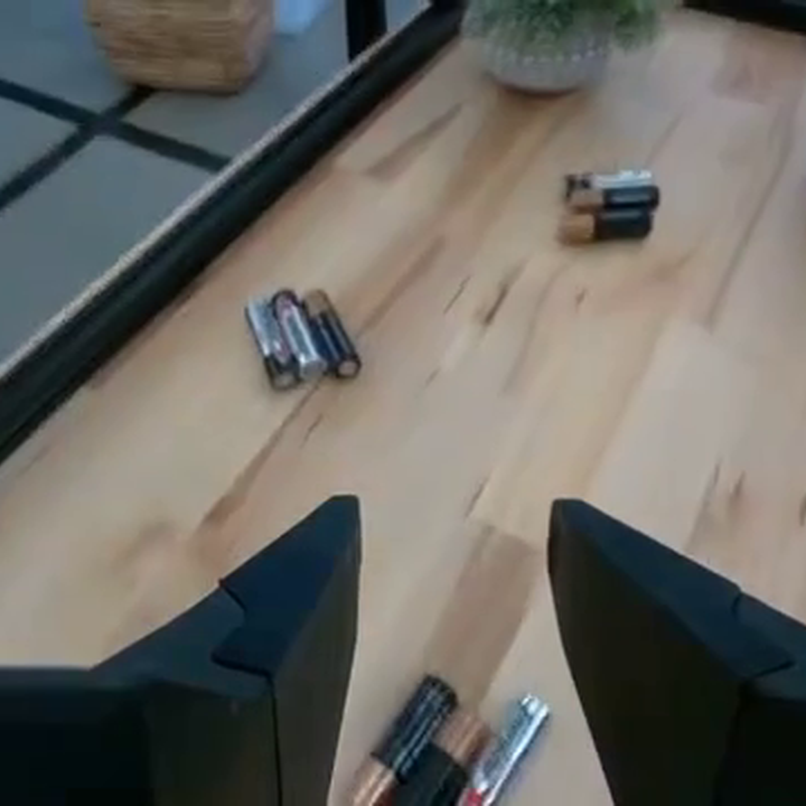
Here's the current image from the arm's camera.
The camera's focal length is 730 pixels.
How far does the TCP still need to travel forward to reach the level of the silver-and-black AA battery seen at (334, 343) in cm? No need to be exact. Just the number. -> 23
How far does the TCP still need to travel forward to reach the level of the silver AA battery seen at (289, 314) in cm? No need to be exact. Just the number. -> 25
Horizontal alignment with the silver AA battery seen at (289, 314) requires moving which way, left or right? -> left
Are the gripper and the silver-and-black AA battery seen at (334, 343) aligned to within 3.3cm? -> No
